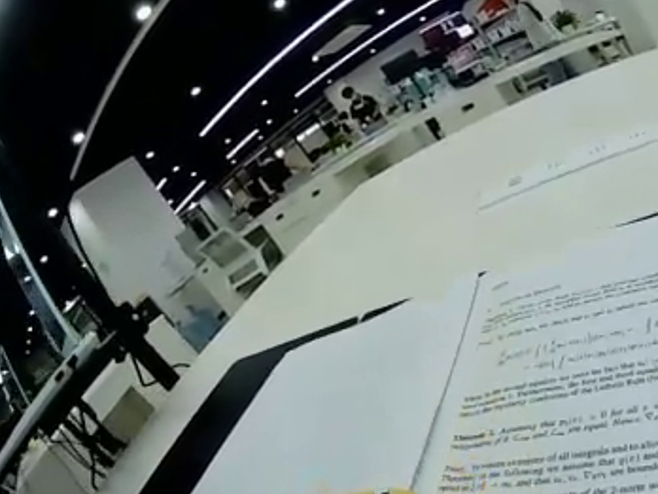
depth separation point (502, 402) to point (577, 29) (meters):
3.65
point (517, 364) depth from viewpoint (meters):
0.14
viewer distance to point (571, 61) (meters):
3.60
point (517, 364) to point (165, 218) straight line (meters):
4.92
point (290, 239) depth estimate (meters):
2.88
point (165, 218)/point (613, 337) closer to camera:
point (613, 337)
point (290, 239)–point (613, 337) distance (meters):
2.79
